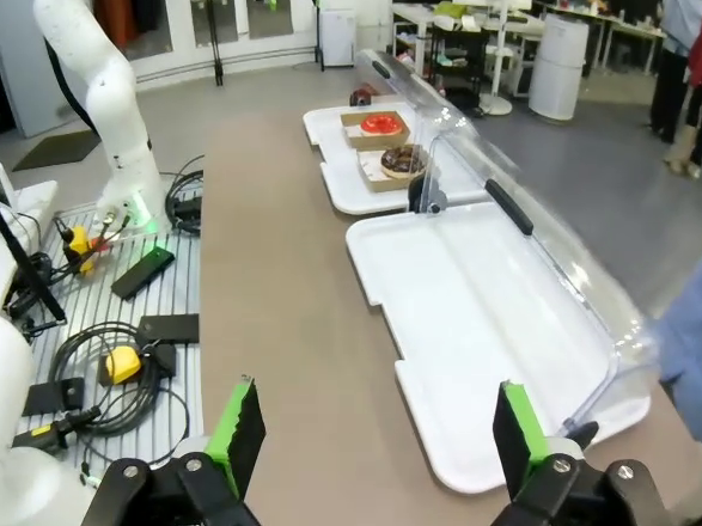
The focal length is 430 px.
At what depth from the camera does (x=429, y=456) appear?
0.419 m

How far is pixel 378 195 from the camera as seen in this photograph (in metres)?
0.791

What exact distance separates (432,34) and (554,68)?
3.327 ft

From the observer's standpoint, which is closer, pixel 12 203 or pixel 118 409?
pixel 118 409

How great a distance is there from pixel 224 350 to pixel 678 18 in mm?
3874

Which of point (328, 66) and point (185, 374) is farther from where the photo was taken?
point (328, 66)

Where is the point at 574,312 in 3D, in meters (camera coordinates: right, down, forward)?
(0.330, 0.072, 0.579)

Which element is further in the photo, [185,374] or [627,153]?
[627,153]

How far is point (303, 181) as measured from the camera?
85.0 centimetres

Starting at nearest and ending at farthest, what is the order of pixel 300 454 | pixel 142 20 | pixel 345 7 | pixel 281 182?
pixel 300 454 → pixel 281 182 → pixel 142 20 → pixel 345 7

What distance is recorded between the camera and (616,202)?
2288mm

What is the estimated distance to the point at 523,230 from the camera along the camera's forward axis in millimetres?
419

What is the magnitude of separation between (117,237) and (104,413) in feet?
1.563

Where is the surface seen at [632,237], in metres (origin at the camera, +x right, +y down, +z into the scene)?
(1.557, -0.150, 2.050)

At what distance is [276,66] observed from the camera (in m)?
4.249

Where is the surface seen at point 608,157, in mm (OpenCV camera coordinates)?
(1877, -785, 2720)

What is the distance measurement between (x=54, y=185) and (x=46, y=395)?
73.4cm

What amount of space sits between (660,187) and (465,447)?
2.978 metres

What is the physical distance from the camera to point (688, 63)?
8.105 ft

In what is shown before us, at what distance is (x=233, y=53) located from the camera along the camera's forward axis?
406.3 cm

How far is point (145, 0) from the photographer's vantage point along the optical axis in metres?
3.304

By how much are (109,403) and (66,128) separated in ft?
14.118

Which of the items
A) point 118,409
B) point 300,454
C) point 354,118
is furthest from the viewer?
point 354,118
